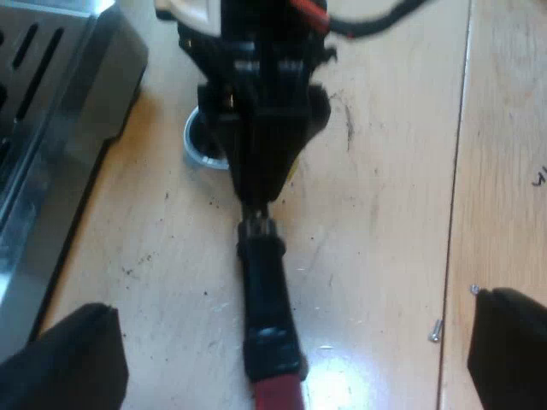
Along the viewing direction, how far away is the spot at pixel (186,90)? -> The spot at pixel (186,90) sits about 0.362m away.
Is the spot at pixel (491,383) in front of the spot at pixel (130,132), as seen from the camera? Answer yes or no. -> yes
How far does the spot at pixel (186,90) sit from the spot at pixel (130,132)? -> 0.049m or so.
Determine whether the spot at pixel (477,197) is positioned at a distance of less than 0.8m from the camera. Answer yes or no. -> yes
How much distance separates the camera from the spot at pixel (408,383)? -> Estimated at 0.279m.
